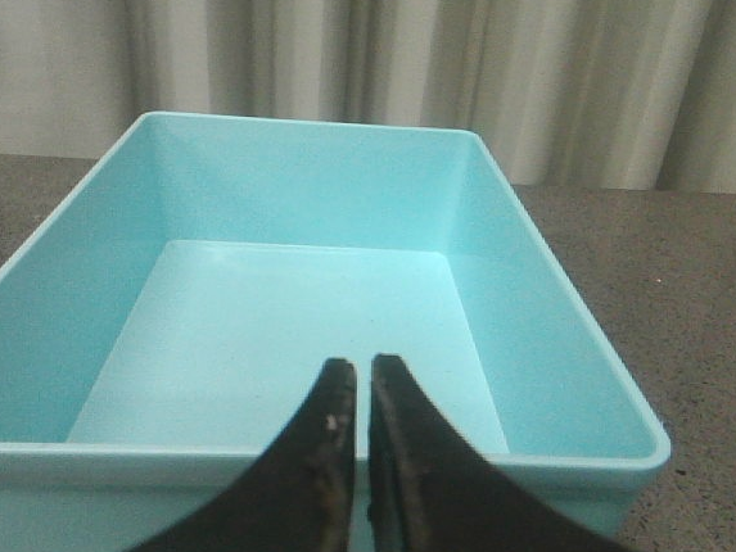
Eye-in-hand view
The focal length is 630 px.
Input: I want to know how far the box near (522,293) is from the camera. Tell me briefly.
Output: The depth of the box near (522,293) is 328 millimetres.
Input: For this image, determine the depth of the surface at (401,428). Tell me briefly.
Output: The surface at (401,428) is at a depth of 85 millimetres.
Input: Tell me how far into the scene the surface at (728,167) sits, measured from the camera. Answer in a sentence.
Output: The surface at (728,167) lies at roughly 677 millimetres from the camera.
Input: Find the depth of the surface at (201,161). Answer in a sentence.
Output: Along the camera's viewing axis, the surface at (201,161) is 456 millimetres out.
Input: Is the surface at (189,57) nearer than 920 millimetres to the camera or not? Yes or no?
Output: yes
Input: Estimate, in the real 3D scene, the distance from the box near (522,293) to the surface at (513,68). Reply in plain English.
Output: Straight-line distance, the box near (522,293) to the surface at (513,68): 369 millimetres.
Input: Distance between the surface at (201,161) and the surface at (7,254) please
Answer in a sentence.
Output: The actual distance between the surface at (201,161) and the surface at (7,254) is close to 155 millimetres.
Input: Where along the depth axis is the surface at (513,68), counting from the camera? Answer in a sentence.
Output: As far as I can tell, the surface at (513,68) is 622 millimetres from the camera.
